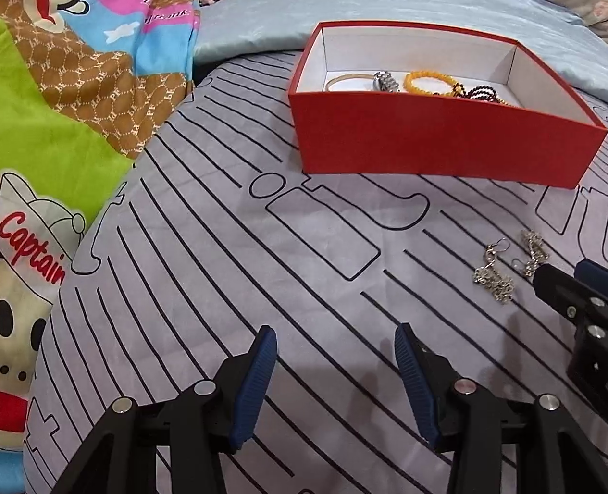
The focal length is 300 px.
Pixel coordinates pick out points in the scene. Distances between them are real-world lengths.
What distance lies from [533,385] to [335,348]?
0.112 metres

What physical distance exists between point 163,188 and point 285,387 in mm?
180

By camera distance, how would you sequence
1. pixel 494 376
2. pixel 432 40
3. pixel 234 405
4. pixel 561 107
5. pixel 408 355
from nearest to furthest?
pixel 234 405
pixel 408 355
pixel 494 376
pixel 561 107
pixel 432 40

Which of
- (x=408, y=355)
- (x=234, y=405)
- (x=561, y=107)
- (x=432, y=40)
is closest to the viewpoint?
(x=234, y=405)

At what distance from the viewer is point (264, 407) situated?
131 millimetres

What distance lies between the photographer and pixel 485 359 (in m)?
0.124

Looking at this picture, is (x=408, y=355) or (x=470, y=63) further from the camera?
(x=470, y=63)

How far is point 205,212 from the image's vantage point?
0.201 meters

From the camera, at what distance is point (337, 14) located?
34.5 centimetres

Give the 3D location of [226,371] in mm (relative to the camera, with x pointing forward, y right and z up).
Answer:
(89, -26, -40)

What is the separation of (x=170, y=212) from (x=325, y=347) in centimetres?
14.9

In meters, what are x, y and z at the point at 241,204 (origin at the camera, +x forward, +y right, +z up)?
(0.200, -0.043, 0.029)

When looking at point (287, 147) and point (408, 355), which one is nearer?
point (408, 355)

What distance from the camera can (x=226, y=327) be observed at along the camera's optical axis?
0.156 meters

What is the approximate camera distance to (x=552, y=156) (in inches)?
5.78

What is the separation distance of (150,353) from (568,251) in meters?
0.280

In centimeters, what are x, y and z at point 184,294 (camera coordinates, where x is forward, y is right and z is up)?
(16.8, -7.3, -2.8)

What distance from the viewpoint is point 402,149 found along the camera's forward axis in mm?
176

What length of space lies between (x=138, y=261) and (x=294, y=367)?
0.132 m

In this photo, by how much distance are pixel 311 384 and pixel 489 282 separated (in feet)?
0.372

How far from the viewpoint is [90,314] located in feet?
0.549

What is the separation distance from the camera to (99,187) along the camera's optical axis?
243 mm
